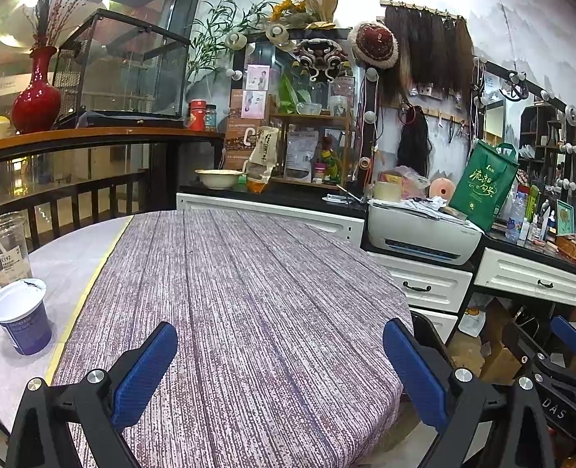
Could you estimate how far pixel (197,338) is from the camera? 249mm.
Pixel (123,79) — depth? 917mm.
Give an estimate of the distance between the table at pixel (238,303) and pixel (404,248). 662mm.
